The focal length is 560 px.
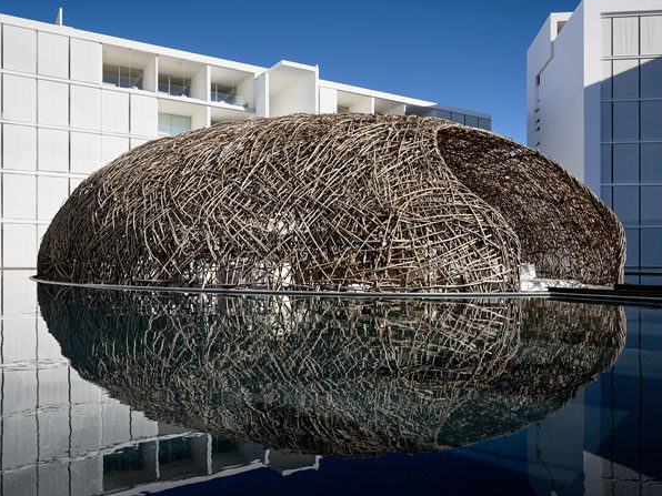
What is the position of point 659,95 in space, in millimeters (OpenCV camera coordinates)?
(12709, -5885, 21788)

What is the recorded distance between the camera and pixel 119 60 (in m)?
24.7

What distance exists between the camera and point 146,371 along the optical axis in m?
2.65

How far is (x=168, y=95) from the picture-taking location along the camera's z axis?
24260 millimetres

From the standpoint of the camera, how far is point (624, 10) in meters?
21.8

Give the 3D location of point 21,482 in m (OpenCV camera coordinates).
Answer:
(-0.78, 0.59, 1.39)

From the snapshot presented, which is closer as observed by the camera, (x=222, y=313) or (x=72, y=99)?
(x=222, y=313)

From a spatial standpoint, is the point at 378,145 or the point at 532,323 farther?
the point at 378,145

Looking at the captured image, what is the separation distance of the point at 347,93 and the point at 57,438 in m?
28.3

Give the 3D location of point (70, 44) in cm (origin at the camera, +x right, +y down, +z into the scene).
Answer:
(-1033, -805, 2247)

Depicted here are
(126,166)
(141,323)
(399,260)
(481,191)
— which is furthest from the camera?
(481,191)

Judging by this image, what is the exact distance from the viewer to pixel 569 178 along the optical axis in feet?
30.6

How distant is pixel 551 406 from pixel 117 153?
2352cm

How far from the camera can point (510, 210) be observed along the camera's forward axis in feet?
38.4

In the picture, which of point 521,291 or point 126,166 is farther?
point 126,166

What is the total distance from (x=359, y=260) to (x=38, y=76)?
19773 millimetres

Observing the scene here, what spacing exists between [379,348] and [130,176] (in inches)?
263

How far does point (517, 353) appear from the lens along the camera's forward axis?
318 centimetres

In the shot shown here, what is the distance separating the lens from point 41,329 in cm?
430

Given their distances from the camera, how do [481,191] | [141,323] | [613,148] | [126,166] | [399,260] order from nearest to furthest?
1. [141,323]
2. [399,260]
3. [126,166]
4. [481,191]
5. [613,148]

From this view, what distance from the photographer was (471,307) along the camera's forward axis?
5.85 m

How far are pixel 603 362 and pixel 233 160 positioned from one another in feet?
19.8

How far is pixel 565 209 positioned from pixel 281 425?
9810mm
